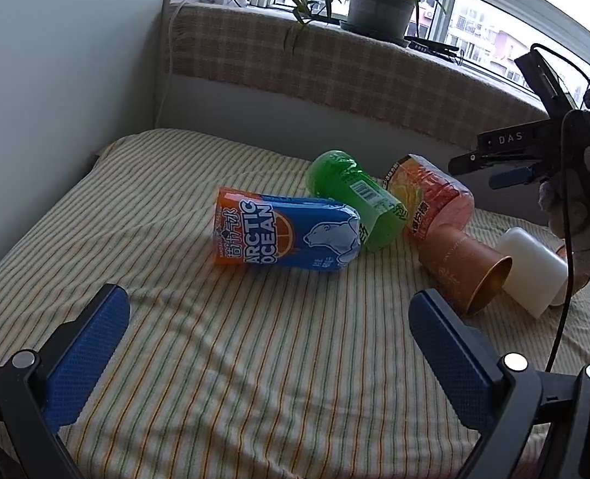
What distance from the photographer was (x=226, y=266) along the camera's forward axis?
0.284 meters

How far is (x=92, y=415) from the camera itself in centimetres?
15.6

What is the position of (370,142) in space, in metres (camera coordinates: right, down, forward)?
(0.134, -0.166, 0.560)

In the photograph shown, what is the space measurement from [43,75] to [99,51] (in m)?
0.109

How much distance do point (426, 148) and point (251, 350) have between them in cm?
48.3

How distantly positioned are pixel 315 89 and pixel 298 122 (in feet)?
0.213

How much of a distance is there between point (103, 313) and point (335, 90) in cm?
52.0

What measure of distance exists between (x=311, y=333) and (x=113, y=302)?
18.3 cm

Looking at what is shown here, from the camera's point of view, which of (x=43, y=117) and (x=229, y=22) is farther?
(x=229, y=22)

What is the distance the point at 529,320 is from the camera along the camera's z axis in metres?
0.311

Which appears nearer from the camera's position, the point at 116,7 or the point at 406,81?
the point at 116,7

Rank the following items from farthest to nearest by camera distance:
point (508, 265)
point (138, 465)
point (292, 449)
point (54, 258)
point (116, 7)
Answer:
point (116, 7) > point (508, 265) > point (54, 258) > point (292, 449) > point (138, 465)

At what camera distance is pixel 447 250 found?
304mm

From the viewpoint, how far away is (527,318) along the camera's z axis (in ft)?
1.025

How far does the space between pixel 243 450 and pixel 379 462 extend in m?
0.086

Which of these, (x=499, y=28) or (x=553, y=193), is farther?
(x=499, y=28)

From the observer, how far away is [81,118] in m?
0.364

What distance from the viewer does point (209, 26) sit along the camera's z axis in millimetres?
465

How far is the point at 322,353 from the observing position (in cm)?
24.2

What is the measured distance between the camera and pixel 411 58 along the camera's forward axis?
47.0cm

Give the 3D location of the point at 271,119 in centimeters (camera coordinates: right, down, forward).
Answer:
(-3.9, -20.6, 55.6)

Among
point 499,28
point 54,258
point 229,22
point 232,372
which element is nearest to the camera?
point 232,372

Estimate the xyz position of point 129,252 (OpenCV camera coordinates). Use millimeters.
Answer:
(-142, 14, 266)
